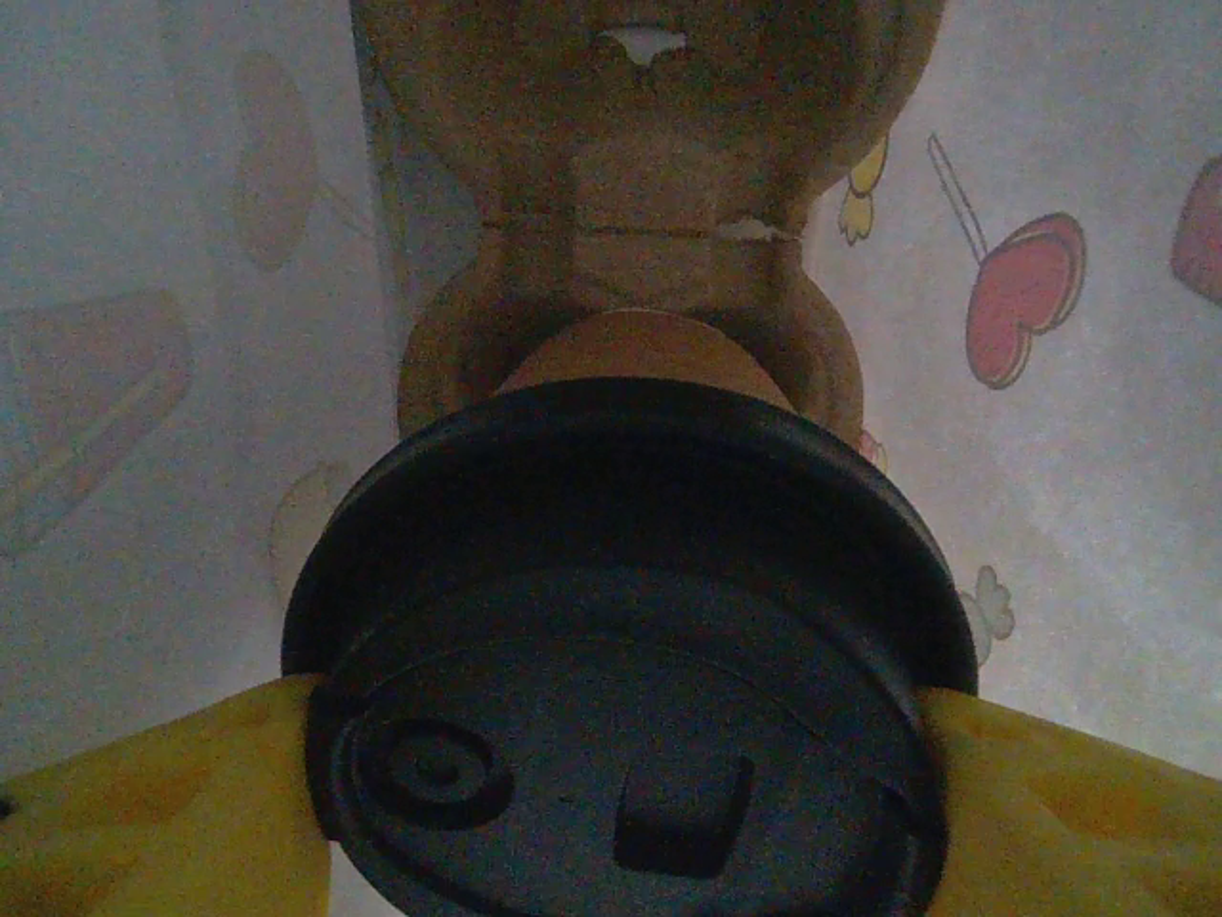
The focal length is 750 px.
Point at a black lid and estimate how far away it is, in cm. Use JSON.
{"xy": [625, 621], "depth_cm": 6.7}
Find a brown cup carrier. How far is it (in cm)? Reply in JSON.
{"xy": [608, 167], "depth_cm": 15.3}
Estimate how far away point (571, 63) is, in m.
0.152
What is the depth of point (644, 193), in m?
0.155
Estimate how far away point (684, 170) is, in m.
0.154
